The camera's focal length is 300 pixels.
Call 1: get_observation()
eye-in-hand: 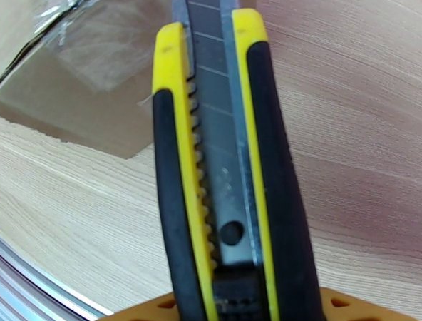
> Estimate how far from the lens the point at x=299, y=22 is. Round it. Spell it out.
twenty-four centimetres
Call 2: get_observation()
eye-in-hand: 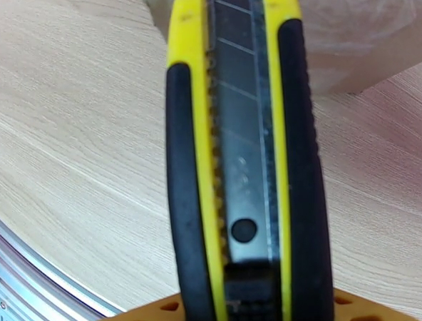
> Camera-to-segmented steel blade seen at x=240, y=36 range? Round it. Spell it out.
six centimetres
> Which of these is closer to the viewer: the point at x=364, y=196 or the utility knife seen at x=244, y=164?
the utility knife seen at x=244, y=164
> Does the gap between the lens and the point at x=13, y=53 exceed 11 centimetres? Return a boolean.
true
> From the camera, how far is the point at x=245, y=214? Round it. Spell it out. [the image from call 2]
six centimetres
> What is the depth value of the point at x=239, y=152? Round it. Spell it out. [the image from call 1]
seven centimetres
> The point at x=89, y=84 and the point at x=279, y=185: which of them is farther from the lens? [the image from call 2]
the point at x=89, y=84
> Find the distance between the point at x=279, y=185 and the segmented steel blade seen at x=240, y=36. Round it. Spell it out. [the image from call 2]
three centimetres
